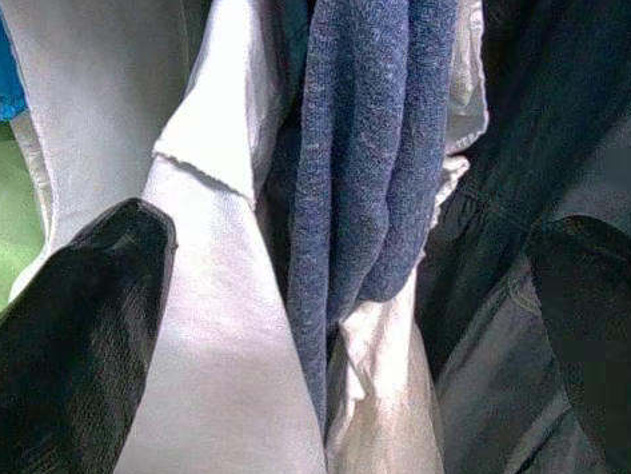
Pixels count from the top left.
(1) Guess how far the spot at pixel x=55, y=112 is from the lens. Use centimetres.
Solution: 18.9cm
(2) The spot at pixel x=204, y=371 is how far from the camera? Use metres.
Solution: 0.138m
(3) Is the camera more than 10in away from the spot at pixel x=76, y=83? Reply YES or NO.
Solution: NO
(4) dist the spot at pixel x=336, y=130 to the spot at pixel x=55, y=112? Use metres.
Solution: 0.112m
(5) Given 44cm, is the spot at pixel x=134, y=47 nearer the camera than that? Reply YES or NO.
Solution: YES
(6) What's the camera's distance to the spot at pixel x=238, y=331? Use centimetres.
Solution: 13.5cm
